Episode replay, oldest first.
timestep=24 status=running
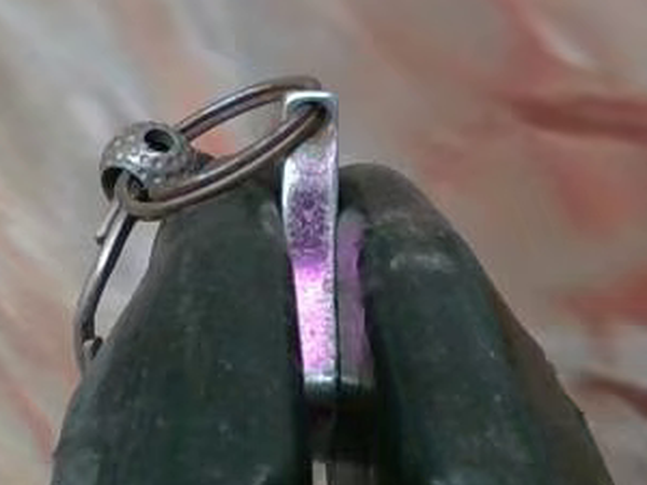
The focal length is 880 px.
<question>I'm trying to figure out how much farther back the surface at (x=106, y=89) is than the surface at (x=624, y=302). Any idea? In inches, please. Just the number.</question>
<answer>2.7</answer>
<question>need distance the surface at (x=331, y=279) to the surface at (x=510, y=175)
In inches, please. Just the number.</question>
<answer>6.3</answer>
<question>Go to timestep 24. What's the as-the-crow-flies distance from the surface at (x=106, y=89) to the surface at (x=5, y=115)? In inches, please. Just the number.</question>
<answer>2.8</answer>
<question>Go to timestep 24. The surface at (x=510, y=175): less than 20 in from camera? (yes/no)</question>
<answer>yes</answer>
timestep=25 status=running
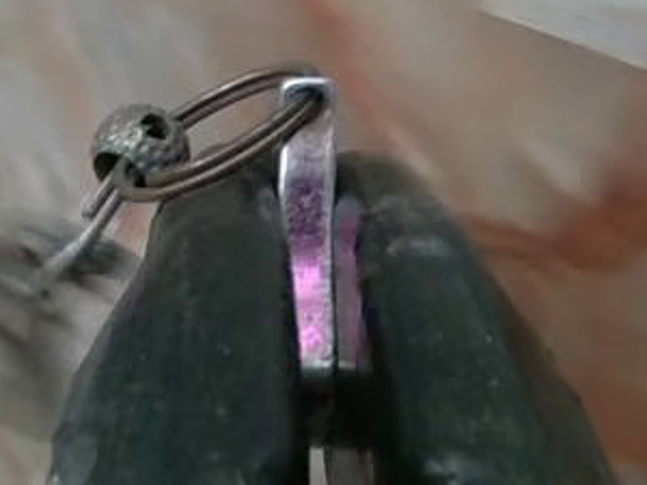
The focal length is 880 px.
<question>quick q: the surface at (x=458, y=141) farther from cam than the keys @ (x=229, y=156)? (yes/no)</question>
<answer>yes</answer>
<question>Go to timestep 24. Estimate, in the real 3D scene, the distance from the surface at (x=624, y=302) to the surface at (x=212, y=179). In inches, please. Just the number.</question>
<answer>6.8</answer>
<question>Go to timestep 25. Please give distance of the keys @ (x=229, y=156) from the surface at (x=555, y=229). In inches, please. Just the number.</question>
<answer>4.0</answer>
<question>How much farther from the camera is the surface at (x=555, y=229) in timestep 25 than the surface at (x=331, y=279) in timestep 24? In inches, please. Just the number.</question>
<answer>3.7</answer>
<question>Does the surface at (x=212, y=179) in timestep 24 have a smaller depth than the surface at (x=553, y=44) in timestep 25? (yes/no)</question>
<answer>yes</answer>
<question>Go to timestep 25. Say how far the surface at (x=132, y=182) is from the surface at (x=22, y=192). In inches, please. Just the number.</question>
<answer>10.2</answer>
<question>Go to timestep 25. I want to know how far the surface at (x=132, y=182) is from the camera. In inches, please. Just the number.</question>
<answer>3.5</answer>
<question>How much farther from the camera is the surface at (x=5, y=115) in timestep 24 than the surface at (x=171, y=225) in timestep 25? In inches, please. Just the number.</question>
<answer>10.7</answer>
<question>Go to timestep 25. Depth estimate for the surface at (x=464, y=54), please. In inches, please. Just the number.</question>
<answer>6.5</answer>
